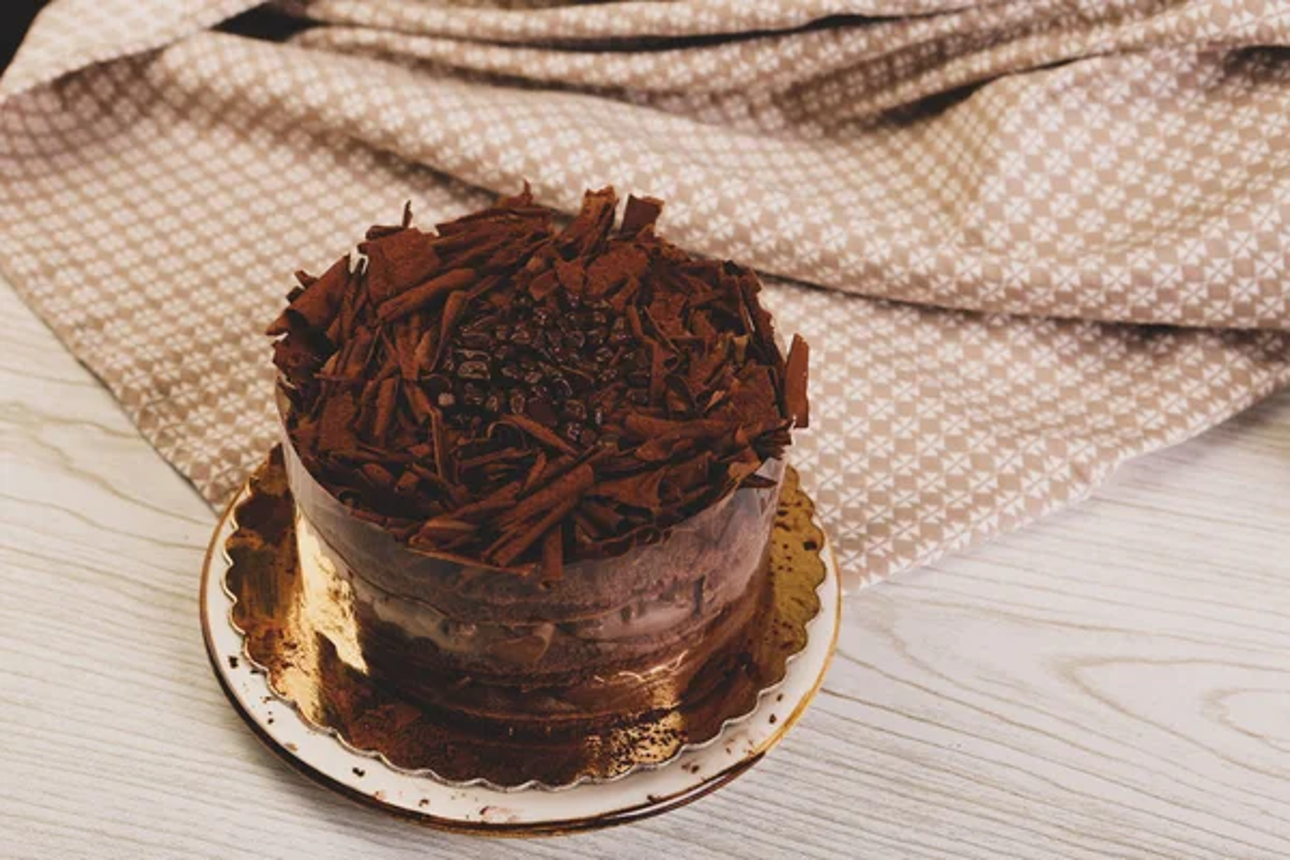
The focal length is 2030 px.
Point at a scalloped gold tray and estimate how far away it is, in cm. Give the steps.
Position in the image: (486, 755)
Opposite edges: (211, 656), (805, 699)
Size in the image = √((805 − 211)² + (699 − 656)²) = 596 px
Physical size ≈ 22.8 cm
Depth = focal length × physical size ÷ size in the image = 2030 × 22.8 ÷ 596 = 77.7 cm
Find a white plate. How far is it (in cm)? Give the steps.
Position in the image: (521, 800)
Opposite edges: (241, 714), (766, 749)
Size in the image = √((766 − 241)² + (749 − 714)²) = 526 px
Physical size ≈ 19.4 cm
Depth = focal length × physical size ÷ size in the image = 2030 × 19.4 ÷ 526 = 74.9 cm
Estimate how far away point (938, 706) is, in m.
0.83
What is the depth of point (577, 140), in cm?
103.3
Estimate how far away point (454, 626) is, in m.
0.74
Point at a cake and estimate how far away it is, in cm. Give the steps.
Position in the image: (536, 463)
Opposite edges: (407, 209), (656, 708)
Size in the image = √((656 − 407)² + (708 − 209)²) = 558 px
Physical size ≈ 20.8 cm
Depth = focal length × physical size ÷ size in the image = 2030 × 20.8 ÷ 558 = 75.7 cm
